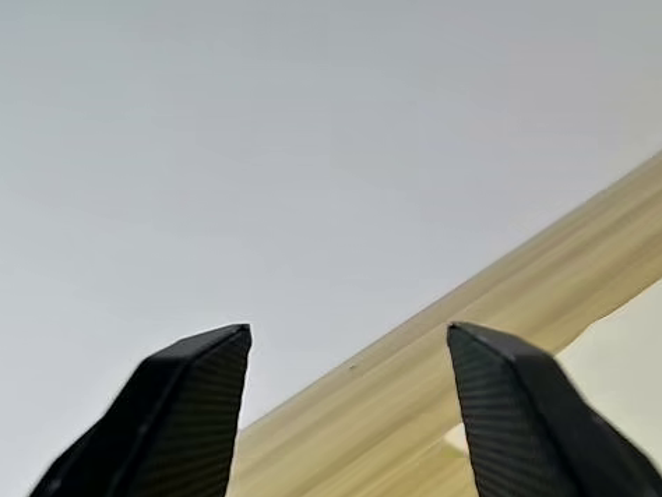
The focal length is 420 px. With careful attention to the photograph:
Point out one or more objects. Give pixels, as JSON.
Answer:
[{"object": "plain white wall", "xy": [303, 90]}]

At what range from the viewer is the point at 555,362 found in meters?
0.07

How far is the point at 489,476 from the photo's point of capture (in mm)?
76

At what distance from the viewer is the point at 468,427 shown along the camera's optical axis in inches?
3.49

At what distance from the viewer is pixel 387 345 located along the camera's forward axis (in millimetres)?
579

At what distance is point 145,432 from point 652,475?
71 millimetres

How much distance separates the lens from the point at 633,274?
396 mm

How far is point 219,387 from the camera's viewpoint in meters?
0.08

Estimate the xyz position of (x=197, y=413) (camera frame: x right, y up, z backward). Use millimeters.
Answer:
(-22, -28, -69)

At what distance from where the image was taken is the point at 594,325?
35.7cm

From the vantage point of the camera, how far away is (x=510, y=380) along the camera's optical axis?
0.07 meters

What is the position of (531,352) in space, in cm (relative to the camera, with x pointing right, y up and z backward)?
(3.4, -1.8, -7.1)
